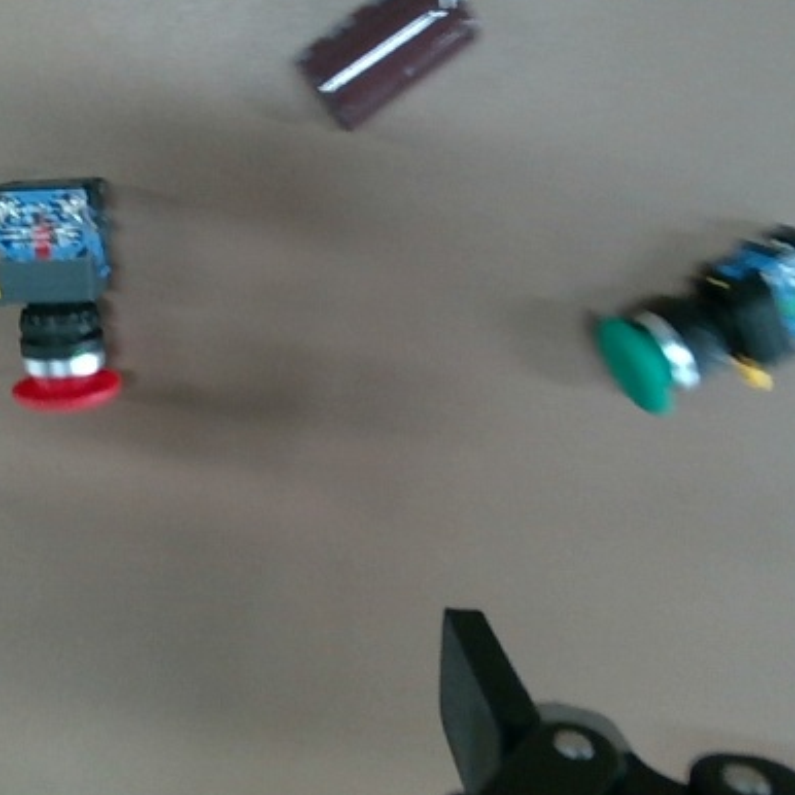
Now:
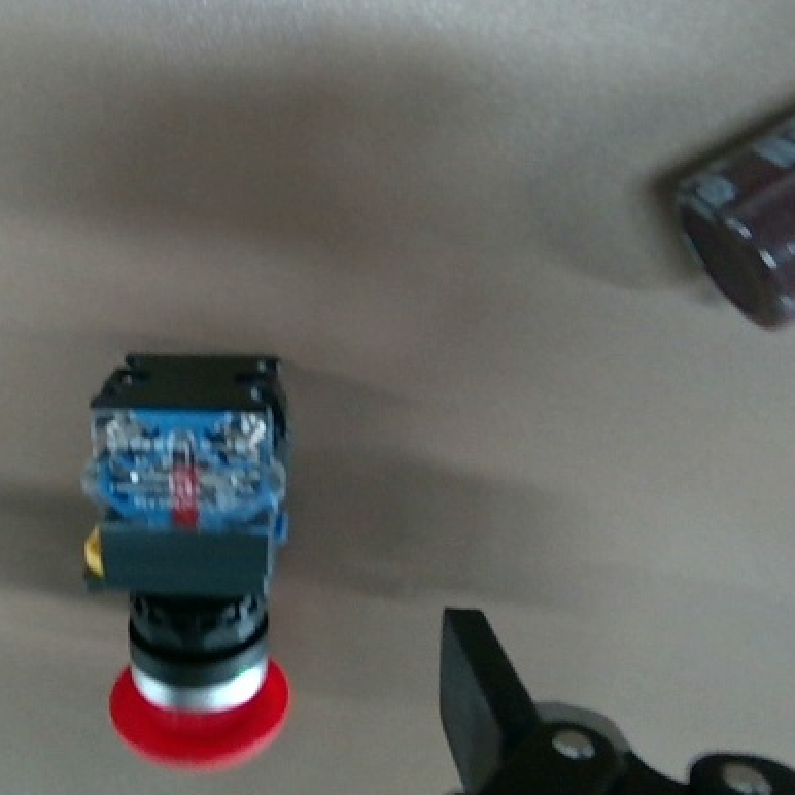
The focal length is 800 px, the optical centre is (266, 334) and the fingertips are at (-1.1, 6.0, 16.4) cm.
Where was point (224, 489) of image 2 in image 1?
[61, 234]
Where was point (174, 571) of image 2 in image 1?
[39, 285]
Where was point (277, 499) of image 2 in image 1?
[94, 242]
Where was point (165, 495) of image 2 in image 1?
[30, 240]
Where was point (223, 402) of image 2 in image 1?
[59, 186]
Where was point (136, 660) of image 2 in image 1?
[25, 353]
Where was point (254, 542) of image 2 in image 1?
[82, 264]
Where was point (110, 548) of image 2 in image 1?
[2, 276]
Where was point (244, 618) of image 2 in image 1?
[83, 322]
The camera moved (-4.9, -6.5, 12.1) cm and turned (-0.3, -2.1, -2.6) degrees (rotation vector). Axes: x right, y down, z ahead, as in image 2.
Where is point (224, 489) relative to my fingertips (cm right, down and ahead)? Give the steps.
In image 1: (61, 234)
Lens distortion: small
Without the rotation = (61, 234) rotated by (0.3, 2.1, 2.6) degrees = (97, 222)
Disparity in y = 222 - 489 = -267 px
Pixels from centre = 222 - 334 = -112 px
Depth = (focal length * move down - pixels from centre * move ahead) / disparity = (800 * (-6.5) - (-112) * 12.1) / (-267) = (-5200 - (-1355.2)) / (-267) = -3844.8 / (-267) = 14.4 cm
Right of the camera = (x - centre x) * depth / focal length = (224 - 266) * 14.4 / 800 = -0.8 cm
Down from the camera = (y - centre y) * depth / focal length = (489 - 334) * 14.4 / 800 = 2.8 cm
Offset = (right, down, depth) - fingertips = (-0.8, 2.8, 14.4) - (-1.1, 6.0, 16.4) = (0.3, -3.2, -2.0) cm
Would the fingertips close on that exact spot? no
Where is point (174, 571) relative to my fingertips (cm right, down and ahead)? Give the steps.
In image 1: (39, 285)
Lens distortion: small
Without the rotation = (39, 285) rotated by (0.3, 2.1, 2.6) degrees = (73, 272)
Disparity in y = 272 - 571 = -299 px
Pixels from centre = 272 - 334 = -62 px
Depth = (focal length * move down - pixels from centre * move ahead) / disparity = (800 * (-6.5) - (-62) * 12.1) / (-299) = (-5200 - (-750.2)) / (-299) = -4449.8 / (-299) = 14.9 cm
Right of the camera = (x - centre x) * depth / focal length = (174 - 266) * 14.9 / 800 = -1.7 cm
Down from the camera = (y - centre y) * depth / focal length = (571 - 334) * 14.9 / 800 = 4.4 cm
Offset = (right, down, depth) - fingertips = (-1.7, 4.4, 14.9) - (-1.1, 6.0, 16.4) = (-0.6, -1.6, -1.5) cm
Would the fingertips close on that exact spot? maybe
